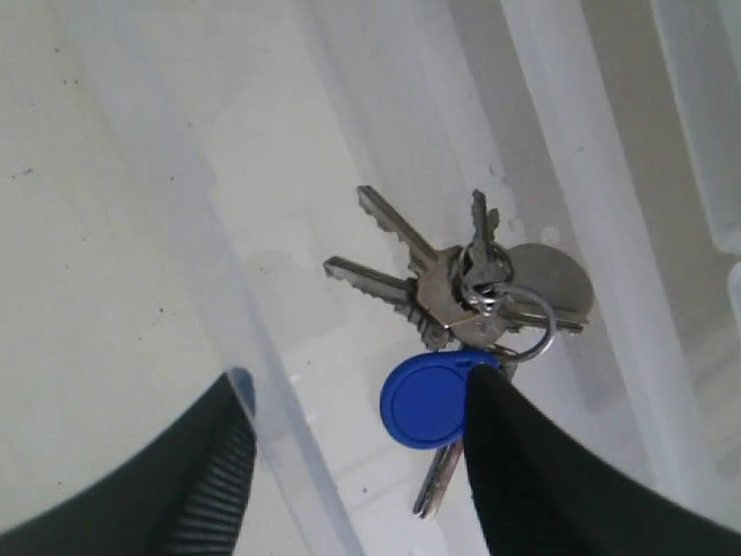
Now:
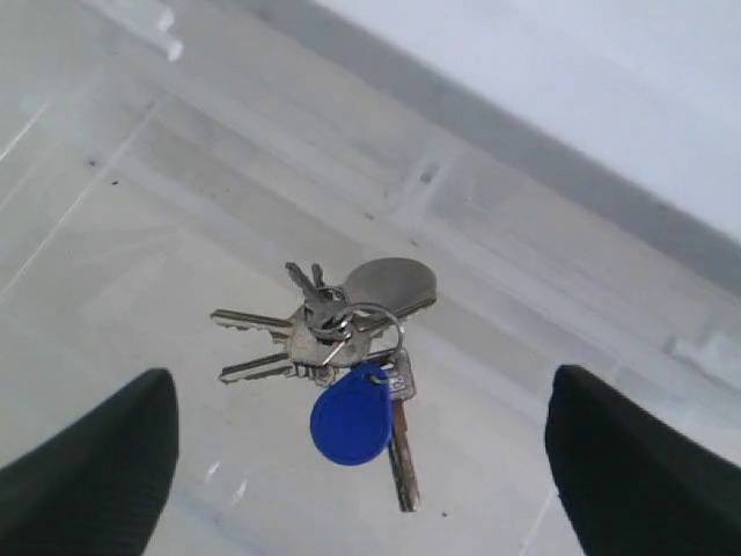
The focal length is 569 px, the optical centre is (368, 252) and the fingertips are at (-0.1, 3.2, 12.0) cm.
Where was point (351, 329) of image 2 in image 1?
[496, 308]
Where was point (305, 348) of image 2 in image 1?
[439, 296]
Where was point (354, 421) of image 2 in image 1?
[436, 405]
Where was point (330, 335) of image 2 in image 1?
[475, 302]
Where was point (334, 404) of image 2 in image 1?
[426, 375]
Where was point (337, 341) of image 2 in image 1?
[476, 311]
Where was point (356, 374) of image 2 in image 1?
[468, 357]
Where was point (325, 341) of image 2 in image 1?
[466, 304]
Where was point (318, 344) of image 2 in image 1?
[453, 301]
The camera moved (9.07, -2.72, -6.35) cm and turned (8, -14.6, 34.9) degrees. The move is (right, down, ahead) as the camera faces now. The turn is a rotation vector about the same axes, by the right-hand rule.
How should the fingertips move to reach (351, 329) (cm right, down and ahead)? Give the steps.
In image 1: (496, 308)
Lens distortion: small
With the camera's turn undone = (496, 308) rotated by (-8, 14.6, -34.9) degrees = (691, 254)
Shift in x = 691 - 351 = 340 px
Pixels from centre = 691 - 368 = 323 px
Depth = (focal length * move right - pixels from centre * move ahead) / shift = (569 * 9.07 - 323 * (-6.35)) / 340 = (5160.83 - (-2051.05)) / 340 = 7211.88 / 340 = 21.2 cm
Right of the camera = (x - centre x) * depth / focal length = (351 - 368) * 21.2 / 569 = -0.6 cm
Down from the camera = (y - centre y) * depth / focal length = (329 - 252) * 21.2 / 569 = 2.9 cm
Offset = (right, down, depth) - fingertips = (-0.6, 2.9, 21.2) - (-0.1, 3.2, 12.0) = (-0.5, -0.3, 9.2) cm
Between the fingers? no
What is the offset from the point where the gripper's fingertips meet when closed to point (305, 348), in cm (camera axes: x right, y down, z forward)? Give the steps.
In image 1: (439, 296)
Lens distortion: small
With the camera's turn undone = (439, 296) rotated by (-8, 14.6, -34.9) degrees = (627, 280)
Shift in x = 627 - 305 = 322 px
Pixels from centre = 627 - 368 = 259 px
Depth = (focal length * move right - pixels from centre * move ahead) / shift = (569 * 9.07 - 259 * (-6.35)) / 322 = (5160.83 - (-1644.65)) / 322 = 6805.48 / 322 = 21.1 cm
Right of the camera = (x - centre x) * depth / focal length = (305 - 368) * 21.1 / 569 = -2.3 cm
Down from the camera = (y - centre y) * depth / focal length = (348 - 252) * 21.1 / 569 = 3.6 cm
Offset = (right, down, depth) - fingertips = (-2.3, 3.6, 21.1) - (-0.1, 3.2, 12.0) = (-2.2, 0.4, 9.1) cm
Between the fingers? no
